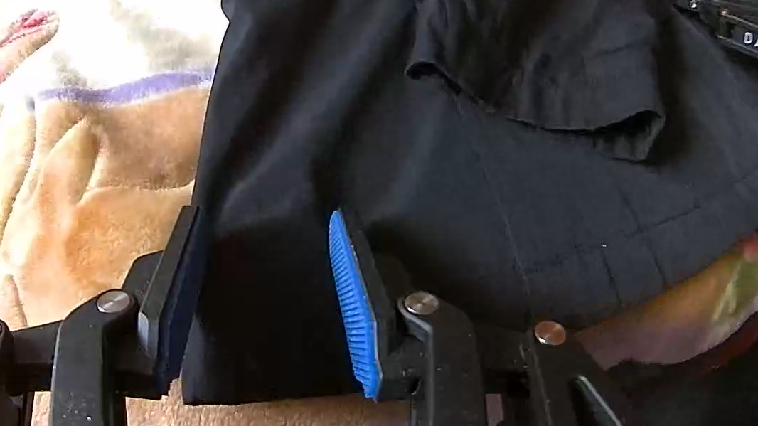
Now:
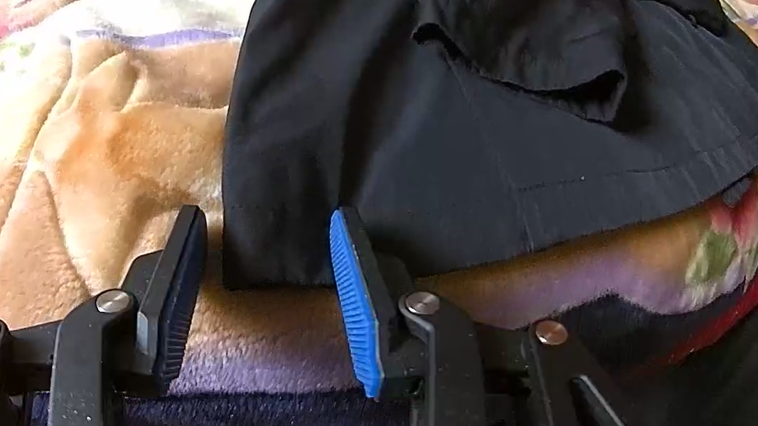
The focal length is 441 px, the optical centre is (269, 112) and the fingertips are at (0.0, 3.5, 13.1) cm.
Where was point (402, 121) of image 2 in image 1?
[399, 179]
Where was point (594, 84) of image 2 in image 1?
[624, 123]
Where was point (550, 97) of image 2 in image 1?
[571, 134]
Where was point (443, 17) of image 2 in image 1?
[441, 48]
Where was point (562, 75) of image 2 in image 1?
[587, 106]
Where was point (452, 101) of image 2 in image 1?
[456, 148]
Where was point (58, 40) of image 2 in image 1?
[24, 103]
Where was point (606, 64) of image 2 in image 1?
[639, 96]
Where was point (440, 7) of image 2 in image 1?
[438, 34]
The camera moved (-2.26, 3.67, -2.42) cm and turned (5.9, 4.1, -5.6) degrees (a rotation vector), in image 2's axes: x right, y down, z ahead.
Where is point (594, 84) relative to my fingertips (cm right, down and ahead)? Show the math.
In image 1: (624, 123)
Lens distortion: too large to triangulate
Depth ≈ 15.1 cm
Right of the camera ≈ 14.0 cm
Down from the camera ≈ -1.2 cm
Offset = (right, down, depth) - fingertips = (14.0, -1.2, 15.1) - (0.0, 3.5, 13.1) = (14.0, -4.7, 2.0) cm
Between the fingers? no
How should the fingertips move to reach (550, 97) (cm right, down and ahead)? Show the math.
In image 1: (571, 134)
Lens distortion: too large to triangulate
Depth ≈ 15.6 cm
Right of the camera ≈ 11.7 cm
Down from the camera ≈ -0.7 cm
Offset = (right, down, depth) - fingertips = (11.7, -0.7, 15.6) - (0.0, 3.5, 13.1) = (11.7, -4.2, 2.5) cm
Between the fingers? no
